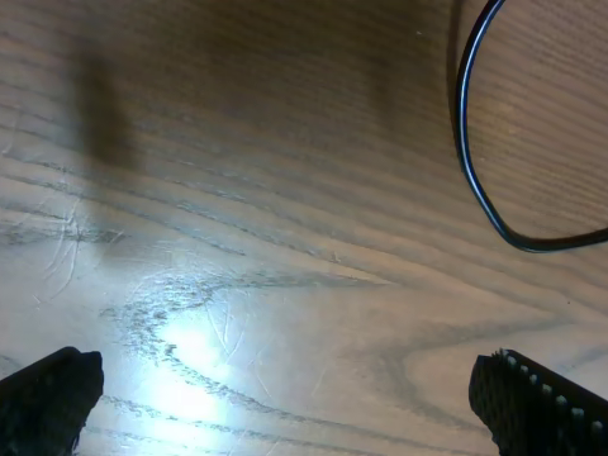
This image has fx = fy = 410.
> is the camera less than 10 inches away from the spot at (x=90, y=181)
Reply YES or NO.
YES.
> How far is the spot at (x=62, y=392) from the spot at (x=309, y=265) in inches?
Around 4.0 inches, point to point.
> Range to the spot at (x=13, y=299) in inches?
The spot at (x=13, y=299) sits about 5.6 inches away.
> Which is more close to camera, the spot at (x=519, y=307) or the spot at (x=128, y=39)?
Pretty sure it's the spot at (x=128, y=39).
> Judging by depth only, is the spot at (x=24, y=41) nearer to the viewer than the spot at (x=309, y=265)? Reply YES or NO.
YES.
